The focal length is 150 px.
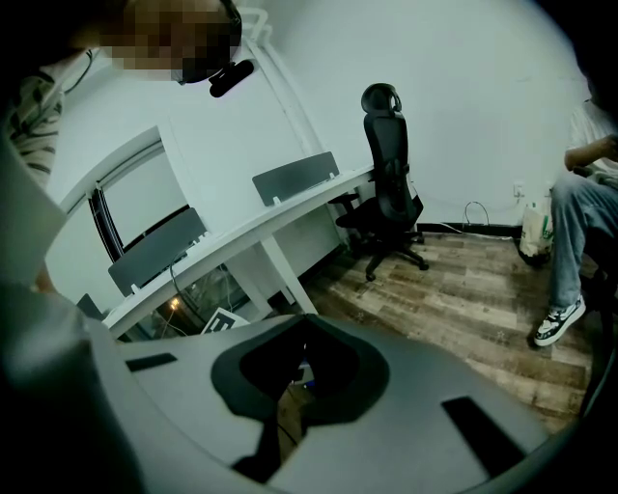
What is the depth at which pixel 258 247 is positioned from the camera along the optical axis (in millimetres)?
1109

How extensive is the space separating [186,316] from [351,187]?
1.84 m

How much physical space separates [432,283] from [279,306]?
1.17 m

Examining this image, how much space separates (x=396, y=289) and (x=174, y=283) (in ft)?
3.69

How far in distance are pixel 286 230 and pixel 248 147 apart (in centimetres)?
76.2

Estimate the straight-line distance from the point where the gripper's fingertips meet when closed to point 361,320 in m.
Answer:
0.85

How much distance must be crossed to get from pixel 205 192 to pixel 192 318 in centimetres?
127.2

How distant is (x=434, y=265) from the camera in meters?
0.85

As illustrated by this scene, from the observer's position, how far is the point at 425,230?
1.22 meters

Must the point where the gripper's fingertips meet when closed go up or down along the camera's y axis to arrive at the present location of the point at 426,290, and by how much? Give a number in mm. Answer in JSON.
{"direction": "down", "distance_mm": 235}

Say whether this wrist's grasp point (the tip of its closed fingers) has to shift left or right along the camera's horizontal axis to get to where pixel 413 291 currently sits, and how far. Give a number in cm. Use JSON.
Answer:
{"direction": "right", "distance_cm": 66.7}

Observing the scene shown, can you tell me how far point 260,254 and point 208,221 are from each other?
45.8 centimetres

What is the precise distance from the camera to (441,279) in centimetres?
72.7

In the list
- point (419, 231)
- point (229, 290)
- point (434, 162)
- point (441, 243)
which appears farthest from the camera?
point (229, 290)

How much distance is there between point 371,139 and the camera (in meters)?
0.58

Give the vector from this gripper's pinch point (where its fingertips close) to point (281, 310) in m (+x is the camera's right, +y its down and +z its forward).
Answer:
(-0.214, 0.507, 1.058)

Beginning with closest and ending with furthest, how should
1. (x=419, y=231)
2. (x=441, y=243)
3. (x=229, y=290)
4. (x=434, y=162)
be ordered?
(x=434, y=162)
(x=441, y=243)
(x=419, y=231)
(x=229, y=290)

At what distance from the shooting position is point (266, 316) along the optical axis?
1163mm

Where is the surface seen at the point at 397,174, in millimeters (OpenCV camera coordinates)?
(588, -459, 823)

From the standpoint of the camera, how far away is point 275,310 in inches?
46.95

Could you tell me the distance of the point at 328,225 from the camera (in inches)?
58.28

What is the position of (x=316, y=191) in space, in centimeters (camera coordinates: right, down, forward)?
(3.3, -20.4, 55.1)

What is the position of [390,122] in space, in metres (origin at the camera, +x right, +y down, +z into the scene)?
(0.458, -0.674, 0.606)

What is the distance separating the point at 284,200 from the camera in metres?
1.09

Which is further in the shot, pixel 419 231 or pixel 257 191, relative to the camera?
pixel 419 231

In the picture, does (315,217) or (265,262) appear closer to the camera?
(265,262)

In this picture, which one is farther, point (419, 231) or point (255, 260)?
point (419, 231)
